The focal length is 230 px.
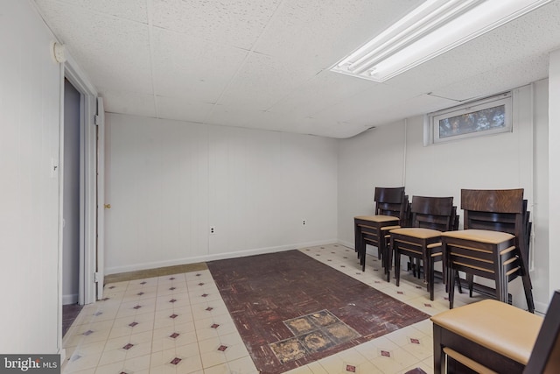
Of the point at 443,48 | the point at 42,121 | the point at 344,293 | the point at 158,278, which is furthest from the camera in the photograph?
the point at 158,278

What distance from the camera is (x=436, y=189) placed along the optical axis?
3.44m

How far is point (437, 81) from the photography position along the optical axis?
245cm

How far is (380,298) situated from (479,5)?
9.17 ft

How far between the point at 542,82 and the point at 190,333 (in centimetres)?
433

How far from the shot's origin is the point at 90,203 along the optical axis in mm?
2646

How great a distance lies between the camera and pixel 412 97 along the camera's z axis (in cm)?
293

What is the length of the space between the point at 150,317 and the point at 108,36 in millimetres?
2563

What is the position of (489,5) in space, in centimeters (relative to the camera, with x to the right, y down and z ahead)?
(136, -118, 151)

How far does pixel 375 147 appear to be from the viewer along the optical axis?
4461 millimetres

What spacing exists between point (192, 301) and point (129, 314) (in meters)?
0.63

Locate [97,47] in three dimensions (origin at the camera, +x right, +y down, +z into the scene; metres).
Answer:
(-1.49, -1.14, 1.90)

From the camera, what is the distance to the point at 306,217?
5.12m

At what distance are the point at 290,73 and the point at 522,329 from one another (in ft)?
7.78

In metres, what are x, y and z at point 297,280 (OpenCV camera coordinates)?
(0.25, 1.33, 3.30)

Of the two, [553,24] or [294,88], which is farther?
[294,88]

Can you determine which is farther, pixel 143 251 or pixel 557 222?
pixel 143 251

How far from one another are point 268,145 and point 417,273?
335 cm

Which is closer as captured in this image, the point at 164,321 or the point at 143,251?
the point at 164,321

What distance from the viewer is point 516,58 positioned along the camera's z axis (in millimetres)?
2027

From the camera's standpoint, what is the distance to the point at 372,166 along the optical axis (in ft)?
14.8

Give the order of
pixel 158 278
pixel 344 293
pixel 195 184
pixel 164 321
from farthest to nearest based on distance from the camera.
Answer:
pixel 195 184 > pixel 158 278 > pixel 344 293 > pixel 164 321

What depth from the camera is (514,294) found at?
2570 millimetres
